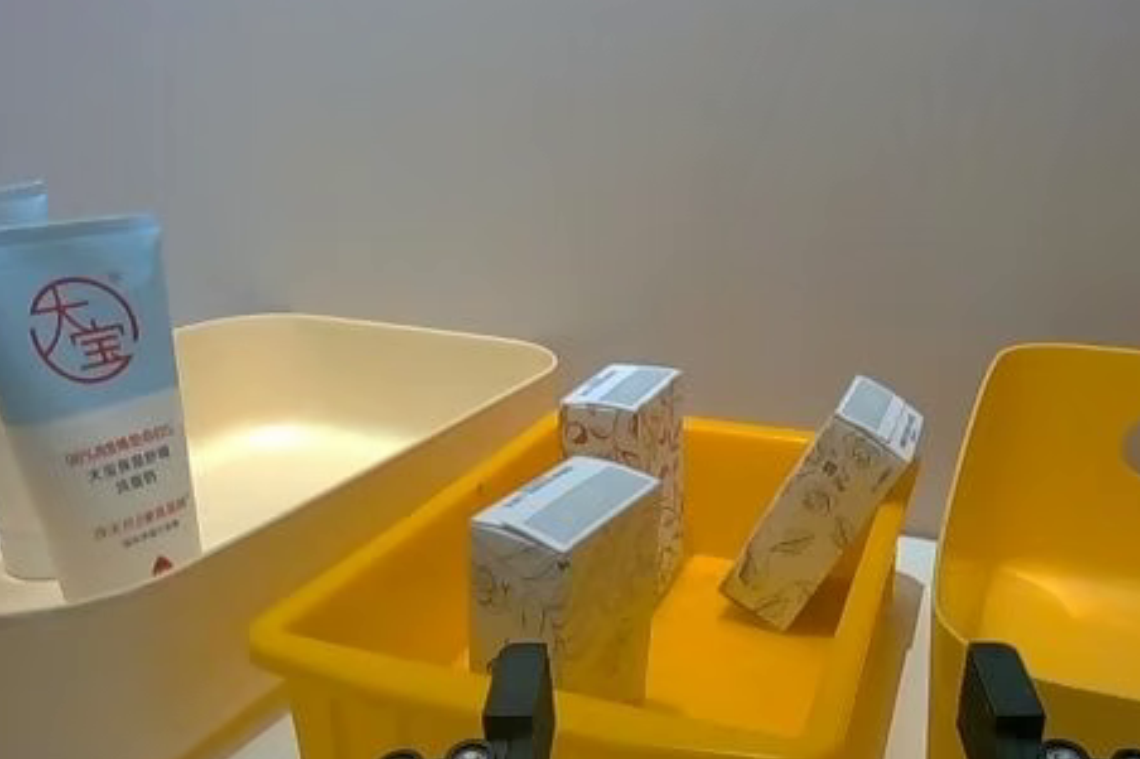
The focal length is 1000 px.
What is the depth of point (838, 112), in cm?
47.4
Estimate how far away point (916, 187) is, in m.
0.47
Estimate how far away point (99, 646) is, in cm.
30.2
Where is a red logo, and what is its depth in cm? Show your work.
Pixel: (84, 326)
Endpoints: (84, 278), (84, 382)
Span in pixels = 382 - 278 = 104 px
Physical span ~ 3.7 cm
Distance = focal length * physical span / span in pixels = 1000 * 3.7 / 104 = 35.6 cm
